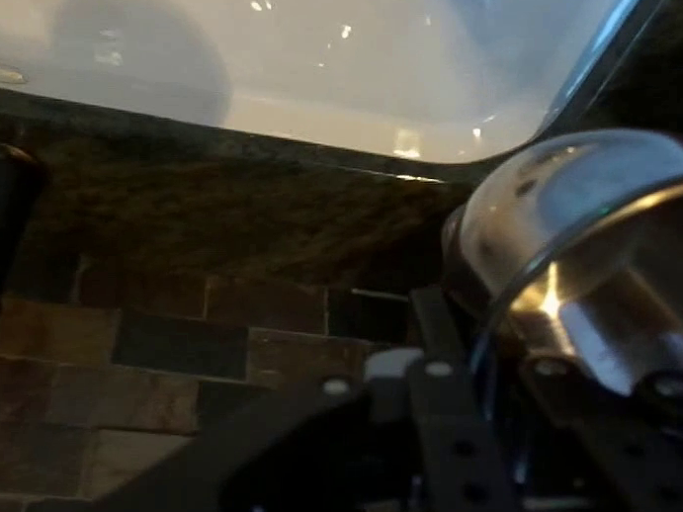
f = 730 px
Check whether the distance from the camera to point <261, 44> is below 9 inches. No
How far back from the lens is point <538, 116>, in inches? 19 inches
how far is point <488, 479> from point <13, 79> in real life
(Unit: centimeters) 47 centimeters
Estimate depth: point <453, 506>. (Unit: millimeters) 86 millimeters
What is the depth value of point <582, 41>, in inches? 18 inches
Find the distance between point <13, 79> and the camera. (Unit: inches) 18 inches
